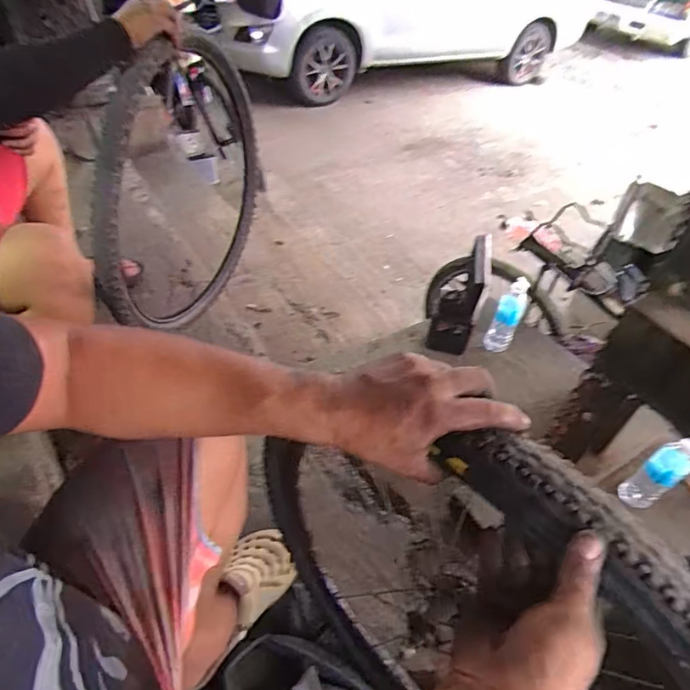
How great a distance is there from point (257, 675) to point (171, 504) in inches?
17.83

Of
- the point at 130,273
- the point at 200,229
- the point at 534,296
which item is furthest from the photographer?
the point at 200,229

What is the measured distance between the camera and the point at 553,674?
30.8 centimetres

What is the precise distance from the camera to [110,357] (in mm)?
406

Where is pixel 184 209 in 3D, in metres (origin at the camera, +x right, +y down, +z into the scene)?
(-0.670, -0.567, 2.091)

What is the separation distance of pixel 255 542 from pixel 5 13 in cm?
213.1

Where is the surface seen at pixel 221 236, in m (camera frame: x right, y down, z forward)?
(-0.521, -0.456, 2.105)

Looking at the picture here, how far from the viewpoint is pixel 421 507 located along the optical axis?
1048 mm

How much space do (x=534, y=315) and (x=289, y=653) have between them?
1.318m

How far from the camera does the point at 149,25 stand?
2.647 feet

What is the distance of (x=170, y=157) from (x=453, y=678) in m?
2.719

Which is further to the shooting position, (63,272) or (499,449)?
(63,272)

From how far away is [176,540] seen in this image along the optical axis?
0.527m

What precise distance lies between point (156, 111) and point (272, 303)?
1.407 m

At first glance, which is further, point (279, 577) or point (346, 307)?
point (346, 307)

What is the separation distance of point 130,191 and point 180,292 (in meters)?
0.614

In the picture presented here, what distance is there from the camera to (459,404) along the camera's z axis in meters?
0.403

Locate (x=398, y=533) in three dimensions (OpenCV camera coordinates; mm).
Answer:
(110, 388, 1030)

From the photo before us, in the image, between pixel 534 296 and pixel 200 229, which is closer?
pixel 534 296

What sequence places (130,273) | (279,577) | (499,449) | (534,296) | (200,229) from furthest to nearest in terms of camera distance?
(200,229) > (534,296) > (130,273) > (279,577) > (499,449)

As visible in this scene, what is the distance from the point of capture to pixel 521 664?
317 millimetres

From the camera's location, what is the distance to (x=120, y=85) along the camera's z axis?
732 millimetres

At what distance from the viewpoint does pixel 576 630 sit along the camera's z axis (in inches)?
12.54
